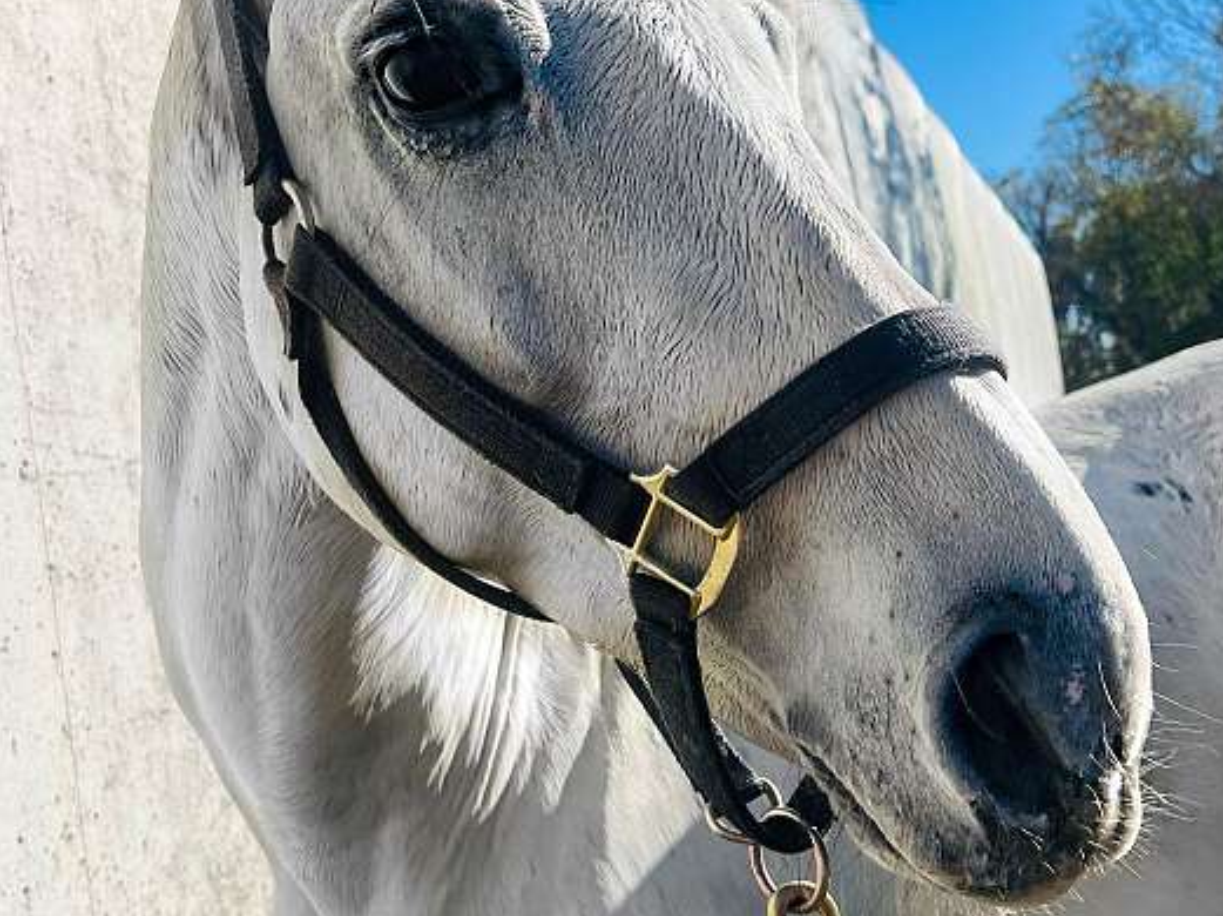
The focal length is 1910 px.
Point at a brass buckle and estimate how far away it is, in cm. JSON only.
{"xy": [710, 531], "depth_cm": 78.3}
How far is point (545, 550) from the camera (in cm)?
88.0
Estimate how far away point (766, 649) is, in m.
0.801
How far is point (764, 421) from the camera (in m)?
0.768
